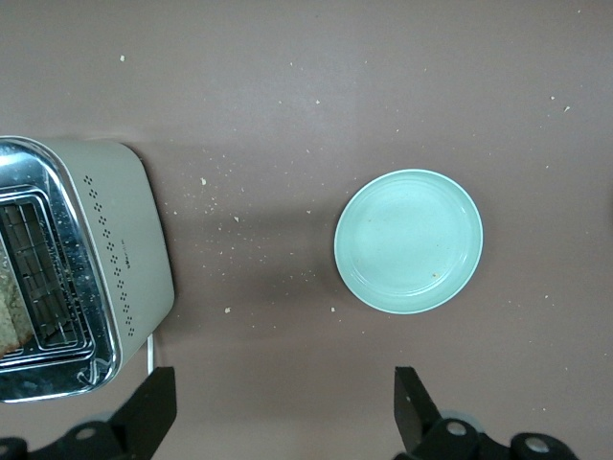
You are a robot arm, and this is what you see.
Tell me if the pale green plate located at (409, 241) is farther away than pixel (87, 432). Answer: Yes
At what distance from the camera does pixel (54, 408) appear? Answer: 56.7 cm
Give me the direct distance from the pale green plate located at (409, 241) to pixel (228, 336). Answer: 29.4 cm
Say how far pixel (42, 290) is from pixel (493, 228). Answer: 54.1 cm
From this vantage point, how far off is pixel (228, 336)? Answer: 54.3 cm
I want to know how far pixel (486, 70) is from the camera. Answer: 46.6 cm
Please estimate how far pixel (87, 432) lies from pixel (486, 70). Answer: 53.2 cm
